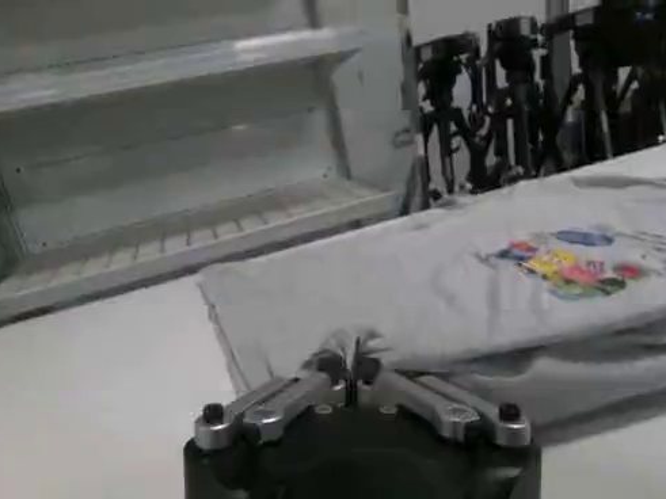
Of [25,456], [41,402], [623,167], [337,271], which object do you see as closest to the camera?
[25,456]

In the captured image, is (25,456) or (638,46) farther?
(638,46)

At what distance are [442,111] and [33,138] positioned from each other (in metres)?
1.059

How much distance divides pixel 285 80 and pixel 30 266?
817 mm

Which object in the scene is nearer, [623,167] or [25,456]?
[25,456]

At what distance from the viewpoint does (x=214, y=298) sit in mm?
470

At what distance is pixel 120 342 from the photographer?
0.424 meters

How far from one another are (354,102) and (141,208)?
2.124ft

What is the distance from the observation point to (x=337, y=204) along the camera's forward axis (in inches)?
42.84

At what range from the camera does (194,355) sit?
1.239 feet

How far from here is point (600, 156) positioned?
138.0 centimetres

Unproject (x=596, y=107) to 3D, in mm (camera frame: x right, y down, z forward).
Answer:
(783, -422, 1353)

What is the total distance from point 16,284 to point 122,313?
60.9 cm

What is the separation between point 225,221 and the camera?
3.615ft

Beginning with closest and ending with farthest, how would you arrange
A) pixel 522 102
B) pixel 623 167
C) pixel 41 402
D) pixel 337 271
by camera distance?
pixel 41 402 < pixel 337 271 < pixel 623 167 < pixel 522 102

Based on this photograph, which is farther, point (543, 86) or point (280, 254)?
point (543, 86)

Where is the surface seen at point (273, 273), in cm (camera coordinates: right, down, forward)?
(-7.0, 2.8, 51.7)

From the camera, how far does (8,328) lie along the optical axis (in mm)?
509

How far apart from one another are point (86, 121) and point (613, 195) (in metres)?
1.169

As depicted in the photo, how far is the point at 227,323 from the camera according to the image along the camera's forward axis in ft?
1.365

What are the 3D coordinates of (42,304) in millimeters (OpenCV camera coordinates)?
(-572, 108, 857)

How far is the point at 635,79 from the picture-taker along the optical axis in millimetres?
1351

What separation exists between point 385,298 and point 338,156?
100.0 centimetres
